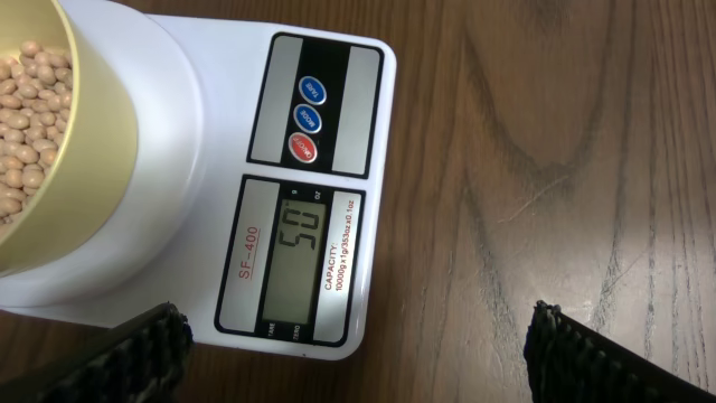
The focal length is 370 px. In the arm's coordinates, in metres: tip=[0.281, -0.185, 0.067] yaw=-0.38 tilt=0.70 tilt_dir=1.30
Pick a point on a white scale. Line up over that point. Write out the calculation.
White scale: at (235, 239)
Where the gripper would land: (373, 313)
Error right in the image ≈ -0.059 m
Error up in the image ≈ 0.031 m
Image right, in the arm's axes = (cos(yaw), sin(yaw)) = (cos(-0.38), sin(-0.38)) = (0.929, -0.371)
Image up, in the arm's axes = (-sin(yaw), cos(yaw)) = (0.371, 0.929)
Move = error right · image right + error up · image up = -0.059 · (0.929, -0.371) + 0.031 · (0.371, 0.929) = (-0.043, 0.051) m
Goal = tip + move = (0.281, -0.185) + (-0.043, 0.051) = (0.238, -0.134) m
Distance to move = √((-0.043)² + 0.051²) = 0.067 m
Lined up already (within 0.02 m)? 0.067 ≥ 0.02, so no
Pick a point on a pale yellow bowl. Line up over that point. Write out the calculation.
Pale yellow bowl: at (81, 194)
Where the gripper would land: (373, 313)
Error right in the image ≈ -0.090 m
Error up in the image ≈ 0.039 m
Image right, in the arm's axes = (cos(yaw), sin(yaw)) = (cos(-0.38), sin(-0.38)) = (0.929, -0.371)
Image up, in the arm's axes = (-sin(yaw), cos(yaw)) = (0.371, 0.929)
Move = error right · image right + error up · image up = -0.090 · (0.929, -0.371) + 0.039 · (0.371, 0.929) = (-0.069, 0.070) m
Goal = tip + move = (0.281, -0.185) + (-0.069, 0.070) = (0.212, -0.115) m
Distance to move = √((-0.069)² + 0.070²) = 0.098 m
Lined up already (within 0.02 m)? 0.098 ≥ 0.02, so no
